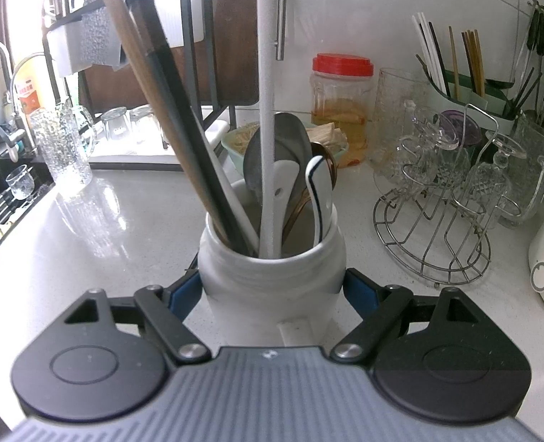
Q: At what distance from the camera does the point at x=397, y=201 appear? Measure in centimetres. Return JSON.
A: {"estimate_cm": 32.5}
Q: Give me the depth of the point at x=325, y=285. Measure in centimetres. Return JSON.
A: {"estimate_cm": 10.8}
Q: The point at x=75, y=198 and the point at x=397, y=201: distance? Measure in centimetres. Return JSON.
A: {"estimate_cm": 49.0}
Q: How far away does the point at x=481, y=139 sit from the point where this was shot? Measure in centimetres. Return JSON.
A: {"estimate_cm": 21.4}
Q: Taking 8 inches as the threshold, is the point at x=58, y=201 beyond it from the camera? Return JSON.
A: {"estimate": true}
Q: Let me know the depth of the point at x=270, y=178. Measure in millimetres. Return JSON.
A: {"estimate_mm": 91}
